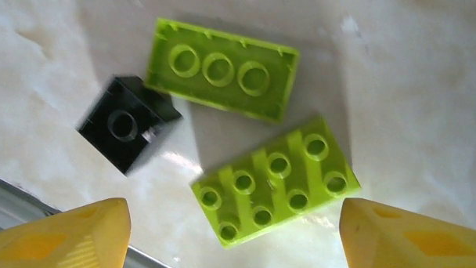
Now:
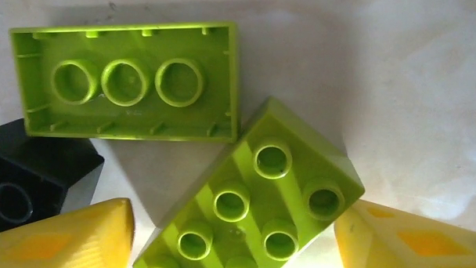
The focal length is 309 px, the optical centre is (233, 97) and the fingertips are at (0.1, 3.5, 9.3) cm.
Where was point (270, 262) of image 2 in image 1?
[285, 211]
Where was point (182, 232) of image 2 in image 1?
[241, 173]
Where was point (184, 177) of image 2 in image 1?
[232, 143]
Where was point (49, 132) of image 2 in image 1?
[158, 88]
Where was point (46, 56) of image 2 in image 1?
[169, 41]
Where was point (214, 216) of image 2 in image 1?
[261, 170]
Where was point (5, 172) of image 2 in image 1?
[126, 104]
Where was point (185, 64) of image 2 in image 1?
[263, 70]
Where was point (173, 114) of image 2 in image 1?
[242, 98]
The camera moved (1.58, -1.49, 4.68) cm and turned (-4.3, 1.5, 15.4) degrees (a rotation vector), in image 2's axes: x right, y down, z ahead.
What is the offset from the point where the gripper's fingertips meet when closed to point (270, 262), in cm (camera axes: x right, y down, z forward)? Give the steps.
Match in image 1: (285, 211)
Lens distortion: small
Corrected for the turn = (285, 211) rotated by (4.3, -1.5, -15.4) degrees = (300, 169)
Disparity in y = 169 - 262 = -93 px
Pixels from centre = 169 - 97 = 72 px
Depth = (focal length * move down - pixels from centre * move ahead) / disparity = (309 * (-1.49) - 72 * 4.68) / (-93) = (-460.41 - 336.96) / (-93) = -797.37 / (-93) = 8.6 cm
Right of the camera = (x - centre x) * depth / focal length = (270 - 233) * 8.6 / 309 = 1.0 cm
Down from the camera = (y - centre y) * depth / focal length = (262 - 97) * 8.6 / 309 = 4.6 cm
From the fingertips = (right, down, depth) - fingertips = (1.0, 4.6, 8.6) - (0.1, 3.5, 9.3) = (0.9, 1.1, -0.7) cm
If I closed now, would that point be between the fingertips? yes
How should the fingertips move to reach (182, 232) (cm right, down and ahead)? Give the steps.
Match in image 1: (241, 173)
Lens distortion: small
Corrected for the turn = (241, 173) rotated by (4.3, -1.5, -15.4) degrees = (249, 145)
Disparity in y = 145 - 232 = -87 px
Pixels from centre = 145 - 97 = 48 px
Depth = (focal length * move down - pixels from centre * move ahead) / disparity = (309 * (-1.49) - 48 * 4.68) / (-87) = (-460.41 - 224.64) / (-87) = -685.05 / (-87) = 7.9 cm
Right of the camera = (x - centre x) * depth / focal length = (182 - 233) * 7.9 / 309 = -1.3 cm
Down from the camera = (y - centre y) * depth / focal length = (232 - 97) * 7.9 / 309 = 3.5 cm
From the fingertips = (right, down, depth) - fingertips = (-1.3, 3.5, 7.9) - (0.1, 3.5, 9.3) = (-1.4, 0.0, -1.4) cm
If I closed now, would that point be between the fingertips? yes
